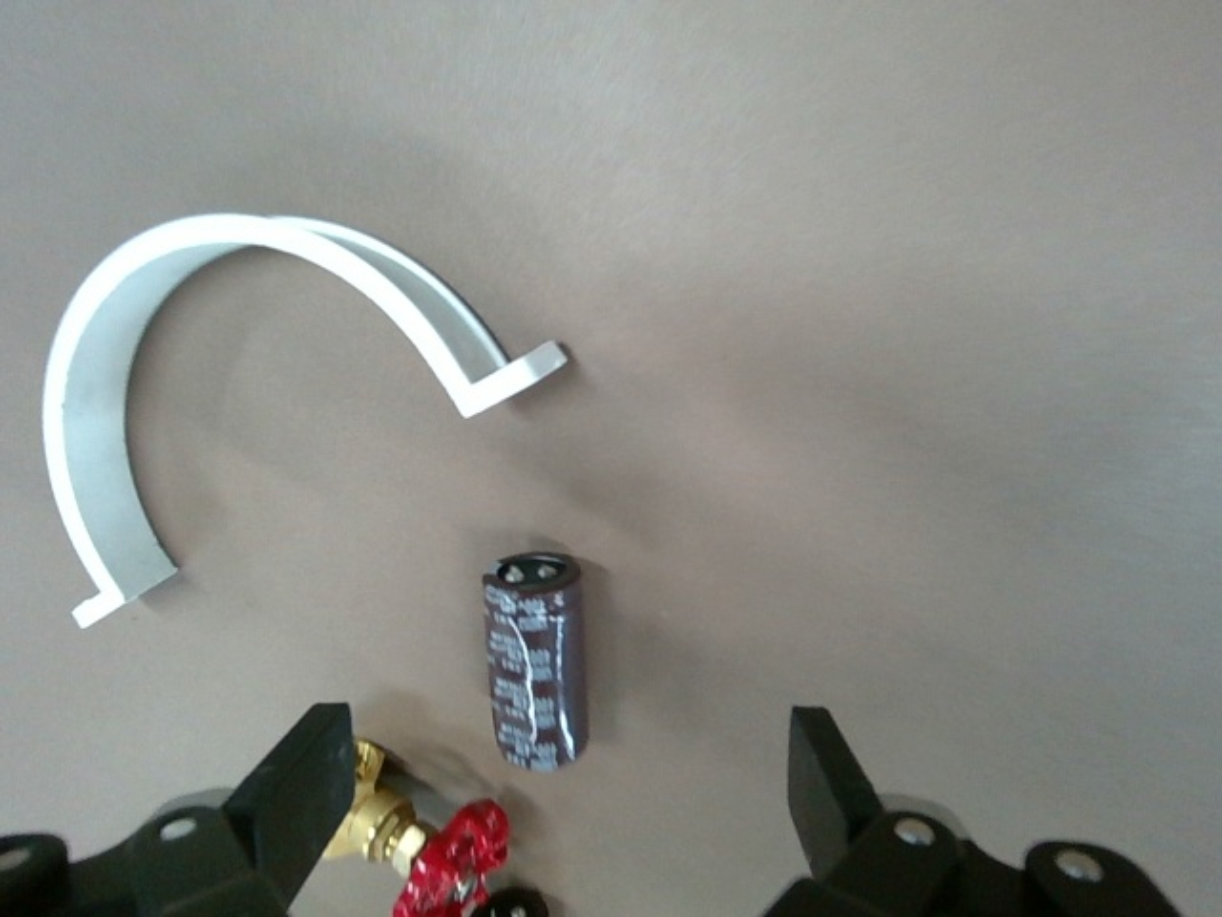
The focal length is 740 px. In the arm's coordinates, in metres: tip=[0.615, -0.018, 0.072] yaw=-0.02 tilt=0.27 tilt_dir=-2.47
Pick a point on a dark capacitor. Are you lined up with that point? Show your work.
Dark capacitor: pixel (537, 661)
Going straight down, the gripper lands at: (633, 602)
Offset right in the picture ≈ -0.024 m
Offset up in the picture ≈ -0.007 m
Picture right, in the arm's axes = (cos(yaw), sin(yaw)) = (cos(-0.02), sin(-0.02)) = (1.000, -0.020)
Picture up, in the arm's axes = (-sin(yaw), cos(yaw)) = (0.020, 1.000)
Move = offset right * picture right + offset up * picture up = -0.024 * (1.000, -0.020) + (-0.007) * (0.020, 1.000) = (-0.024, -0.007) m
Target = tip + move = (0.615, -0.018) + (-0.024, -0.007) = (0.591, -0.025) m
Distance to move = sqrt((-0.024)^2 + (-0.007)^2) = 0.025 m
Lined up (within 0.02 m)? 0.025 >= 0.02, so no
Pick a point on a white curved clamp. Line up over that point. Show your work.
White curved clamp: pixel (98, 388)
Going straight down, the gripper lands at: (633, 602)
Offset right in the picture ≈ -0.177 m
Offset up in the picture ≈ 0.068 m
Picture right, in the arm's axes = (cos(yaw), sin(yaw)) = (cos(-0.02), sin(-0.02)) = (1.000, -0.020)
Picture up, in the arm's axes = (-sin(yaw), cos(yaw)) = (0.020, 1.000)
Move = offset right * picture right + offset up * picture up = -0.177 * (1.000, -0.020) + 0.068 * (0.020, 1.000) = (-0.176, 0.072) m
Target = tip + move = (0.615, -0.018) + (-0.176, 0.072) = (0.439, 0.054) m
Distance to move = sqrt((-0.176)^2 + 0.072^2) = 0.190 m
Lined up before moving (within 0.02 m)? 0.190 >= 0.02, so no
